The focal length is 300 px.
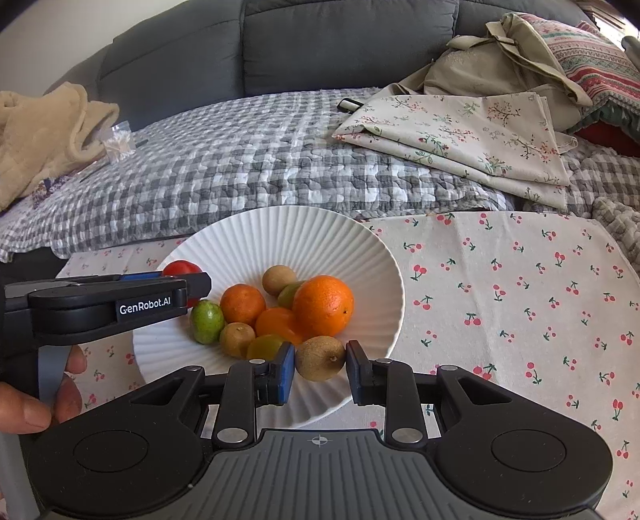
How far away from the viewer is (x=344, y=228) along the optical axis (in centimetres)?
26.7

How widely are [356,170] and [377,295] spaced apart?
0.565 feet

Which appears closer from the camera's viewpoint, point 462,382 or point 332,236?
point 462,382

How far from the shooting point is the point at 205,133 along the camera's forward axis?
0.486 metres

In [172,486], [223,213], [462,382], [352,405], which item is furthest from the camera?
[223,213]

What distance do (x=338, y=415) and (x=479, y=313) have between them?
0.141 m

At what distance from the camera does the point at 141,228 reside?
362mm

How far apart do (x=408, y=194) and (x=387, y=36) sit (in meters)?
0.550

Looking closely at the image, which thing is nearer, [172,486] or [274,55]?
[172,486]

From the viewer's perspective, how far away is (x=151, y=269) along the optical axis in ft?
1.085

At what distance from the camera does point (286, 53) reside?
2.015 feet

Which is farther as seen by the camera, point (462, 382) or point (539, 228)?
point (539, 228)

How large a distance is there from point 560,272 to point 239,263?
1.043 feet

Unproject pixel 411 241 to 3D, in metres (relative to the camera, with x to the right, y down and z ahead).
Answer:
(0.090, -0.036, 0.288)

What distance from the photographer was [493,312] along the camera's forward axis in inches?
8.74

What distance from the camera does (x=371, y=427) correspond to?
180 mm

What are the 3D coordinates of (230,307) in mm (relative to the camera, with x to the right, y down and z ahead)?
(-70, 23, 223)

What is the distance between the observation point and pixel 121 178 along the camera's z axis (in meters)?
0.396

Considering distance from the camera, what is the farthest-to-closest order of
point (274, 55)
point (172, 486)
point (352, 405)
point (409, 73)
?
point (274, 55) → point (409, 73) → point (352, 405) → point (172, 486)

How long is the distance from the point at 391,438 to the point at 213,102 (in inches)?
35.97

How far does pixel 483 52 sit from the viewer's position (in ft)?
1.356

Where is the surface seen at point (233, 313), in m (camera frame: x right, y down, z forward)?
(-0.067, 0.028, 0.221)

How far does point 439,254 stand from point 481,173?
0.415 feet
